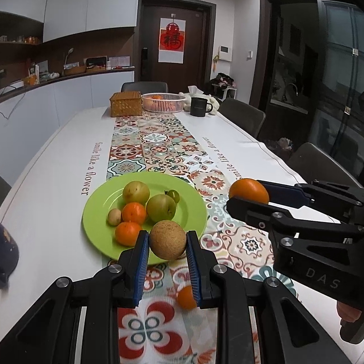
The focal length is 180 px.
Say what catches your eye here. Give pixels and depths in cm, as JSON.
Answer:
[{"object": "rough brown round fruit", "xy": [168, 239], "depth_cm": 10.7}, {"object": "black mug", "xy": [199, 106], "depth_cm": 85.6}, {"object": "green plate", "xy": [192, 208], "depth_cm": 32.0}, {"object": "wicker box", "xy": [126, 104], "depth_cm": 77.2}]

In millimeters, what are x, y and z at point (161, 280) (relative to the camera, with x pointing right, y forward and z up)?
(-27, 219, -138)

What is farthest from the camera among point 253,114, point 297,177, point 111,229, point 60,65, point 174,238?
point 60,65

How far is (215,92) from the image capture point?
6.773 ft

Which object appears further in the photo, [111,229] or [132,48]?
[132,48]

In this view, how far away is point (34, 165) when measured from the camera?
0.414 meters

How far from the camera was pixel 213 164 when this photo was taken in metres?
0.491

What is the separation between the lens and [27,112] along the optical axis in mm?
884

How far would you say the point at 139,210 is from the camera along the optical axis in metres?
0.270

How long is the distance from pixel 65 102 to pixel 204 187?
6.185 ft

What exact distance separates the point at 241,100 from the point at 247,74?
34.0cm

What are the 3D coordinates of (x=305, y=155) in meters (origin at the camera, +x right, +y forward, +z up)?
(0.433, 0.502, 0.099)

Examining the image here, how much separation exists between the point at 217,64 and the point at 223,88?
432mm

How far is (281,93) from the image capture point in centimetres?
225.4

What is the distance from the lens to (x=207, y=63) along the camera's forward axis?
1.908 m

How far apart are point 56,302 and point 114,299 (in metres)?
0.026

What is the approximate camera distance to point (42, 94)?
1.077 metres

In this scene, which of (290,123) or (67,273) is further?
(290,123)
